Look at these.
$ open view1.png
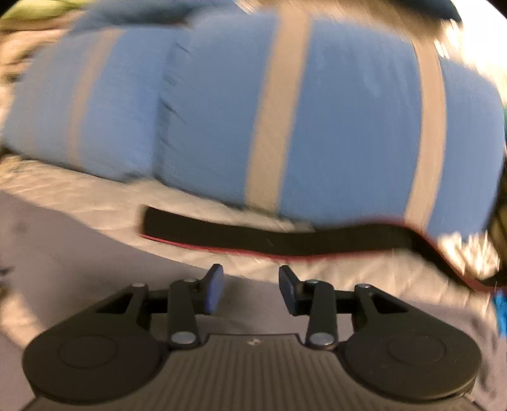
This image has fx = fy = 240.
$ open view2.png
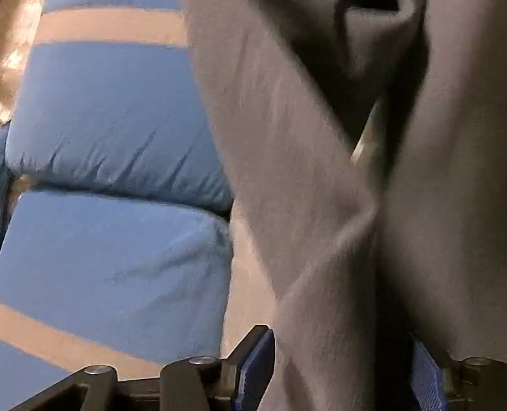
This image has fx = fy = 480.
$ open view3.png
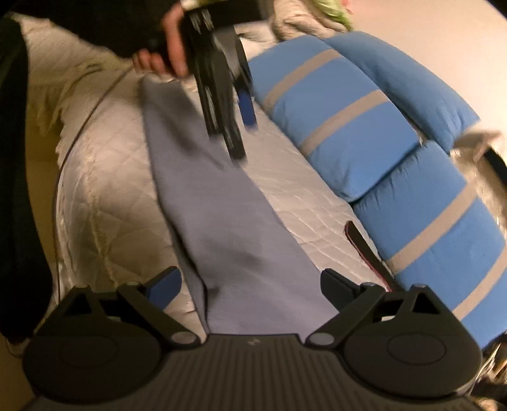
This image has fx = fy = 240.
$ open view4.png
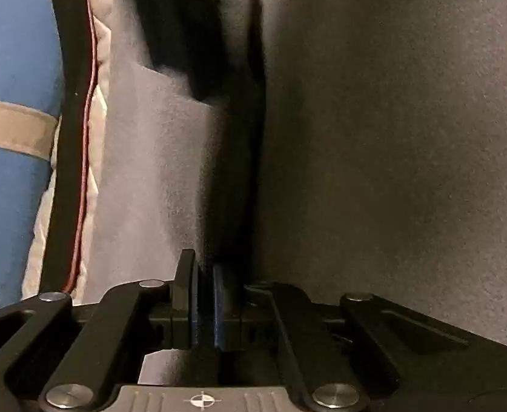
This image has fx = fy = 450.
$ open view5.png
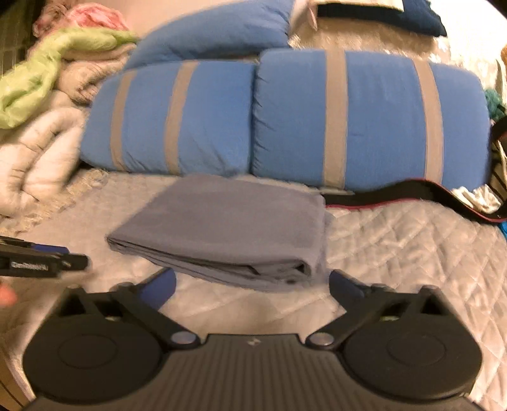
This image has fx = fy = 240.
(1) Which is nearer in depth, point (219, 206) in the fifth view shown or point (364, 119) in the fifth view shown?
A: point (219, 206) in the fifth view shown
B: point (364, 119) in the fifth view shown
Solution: A
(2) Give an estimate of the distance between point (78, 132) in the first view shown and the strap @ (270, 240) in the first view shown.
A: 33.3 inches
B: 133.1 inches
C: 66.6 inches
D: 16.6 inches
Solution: D
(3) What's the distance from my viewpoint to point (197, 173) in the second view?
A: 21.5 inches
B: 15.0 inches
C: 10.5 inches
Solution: A
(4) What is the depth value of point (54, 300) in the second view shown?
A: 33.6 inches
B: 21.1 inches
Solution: B
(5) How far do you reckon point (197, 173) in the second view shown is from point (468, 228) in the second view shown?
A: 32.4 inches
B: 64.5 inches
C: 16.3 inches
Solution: C
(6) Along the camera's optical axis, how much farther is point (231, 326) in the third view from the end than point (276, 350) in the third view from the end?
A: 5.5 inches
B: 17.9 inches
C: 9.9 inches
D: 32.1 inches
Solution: A
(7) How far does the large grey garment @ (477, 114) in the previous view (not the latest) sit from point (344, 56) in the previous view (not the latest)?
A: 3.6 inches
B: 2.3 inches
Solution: B
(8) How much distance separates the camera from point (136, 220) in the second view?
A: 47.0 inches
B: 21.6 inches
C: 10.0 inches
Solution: B
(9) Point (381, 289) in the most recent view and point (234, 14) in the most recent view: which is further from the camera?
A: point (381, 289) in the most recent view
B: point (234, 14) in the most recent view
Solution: B
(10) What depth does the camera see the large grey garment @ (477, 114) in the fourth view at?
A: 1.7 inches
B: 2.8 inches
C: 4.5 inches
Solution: C
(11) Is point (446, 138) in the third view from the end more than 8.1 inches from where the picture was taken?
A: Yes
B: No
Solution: A
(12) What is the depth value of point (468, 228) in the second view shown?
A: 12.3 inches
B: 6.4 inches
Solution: B
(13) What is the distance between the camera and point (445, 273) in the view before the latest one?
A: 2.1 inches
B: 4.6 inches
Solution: B
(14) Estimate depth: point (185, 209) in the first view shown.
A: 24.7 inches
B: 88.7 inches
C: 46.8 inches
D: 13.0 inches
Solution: D
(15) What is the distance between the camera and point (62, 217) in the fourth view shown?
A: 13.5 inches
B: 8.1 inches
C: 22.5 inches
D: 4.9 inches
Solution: A
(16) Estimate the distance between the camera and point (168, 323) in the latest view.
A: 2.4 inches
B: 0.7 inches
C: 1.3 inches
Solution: A
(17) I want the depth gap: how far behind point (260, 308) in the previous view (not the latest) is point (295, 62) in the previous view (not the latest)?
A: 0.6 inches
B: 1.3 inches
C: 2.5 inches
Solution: C
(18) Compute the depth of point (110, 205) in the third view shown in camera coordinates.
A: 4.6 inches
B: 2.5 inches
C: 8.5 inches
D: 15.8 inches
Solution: C
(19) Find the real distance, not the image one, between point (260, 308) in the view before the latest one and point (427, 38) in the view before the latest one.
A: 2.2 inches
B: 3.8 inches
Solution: B
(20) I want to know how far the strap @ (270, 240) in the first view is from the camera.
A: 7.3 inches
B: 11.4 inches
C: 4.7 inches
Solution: B
